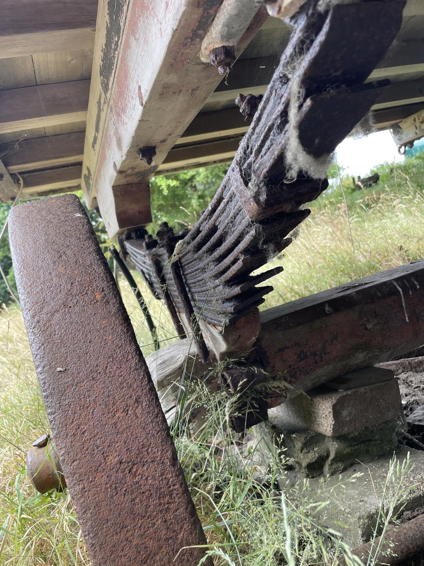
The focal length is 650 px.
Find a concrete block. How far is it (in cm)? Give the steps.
Position in the image: (339, 409)
Opposite edges: (269, 420), (400, 400)
Size in pixels = sqrt((400 - 269)^2 + (420 - 400)^2) = 133 px
Actual size ≈ 25.0 cm
Distance from the camera = focal length * actual size / size in pixels = 650 * 25.0 / 133 = 122.2 cm
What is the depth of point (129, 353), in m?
0.896
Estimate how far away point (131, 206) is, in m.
1.625
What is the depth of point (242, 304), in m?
1.067
